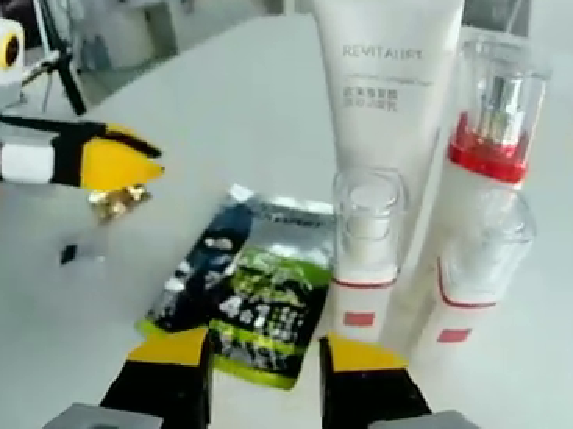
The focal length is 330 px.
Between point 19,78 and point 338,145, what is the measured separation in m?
0.215

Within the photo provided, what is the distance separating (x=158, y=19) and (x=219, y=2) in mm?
957

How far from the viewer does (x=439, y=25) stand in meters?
0.100

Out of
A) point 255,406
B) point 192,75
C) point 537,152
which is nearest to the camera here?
point 255,406

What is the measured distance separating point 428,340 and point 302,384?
7.8cm

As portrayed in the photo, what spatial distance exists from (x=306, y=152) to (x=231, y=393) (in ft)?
0.823

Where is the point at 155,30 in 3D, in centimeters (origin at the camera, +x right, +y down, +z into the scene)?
(-131.2, -183.5, 276.1)

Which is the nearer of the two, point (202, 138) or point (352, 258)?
point (352, 258)

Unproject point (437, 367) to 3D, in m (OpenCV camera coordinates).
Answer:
(0.093, 0.096, 0.174)

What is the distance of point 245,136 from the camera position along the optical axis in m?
0.386

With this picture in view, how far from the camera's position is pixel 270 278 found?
236 mm

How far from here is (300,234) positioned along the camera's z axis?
0.868 feet

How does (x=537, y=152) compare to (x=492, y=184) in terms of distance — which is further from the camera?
(x=537, y=152)

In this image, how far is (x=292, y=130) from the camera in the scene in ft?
1.265

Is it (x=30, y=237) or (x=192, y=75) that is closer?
(x=30, y=237)

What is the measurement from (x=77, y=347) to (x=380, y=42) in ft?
0.894

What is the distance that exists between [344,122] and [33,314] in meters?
0.293

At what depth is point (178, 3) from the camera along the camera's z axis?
7.176 feet

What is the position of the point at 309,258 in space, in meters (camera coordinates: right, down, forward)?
(0.018, 0.033, 0.246)

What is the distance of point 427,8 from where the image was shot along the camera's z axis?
0.097m

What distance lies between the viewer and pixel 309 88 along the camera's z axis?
0.472m

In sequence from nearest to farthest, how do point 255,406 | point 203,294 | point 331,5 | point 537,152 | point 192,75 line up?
point 331,5 < point 255,406 < point 203,294 < point 537,152 < point 192,75

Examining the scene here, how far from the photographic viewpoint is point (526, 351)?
0.164m
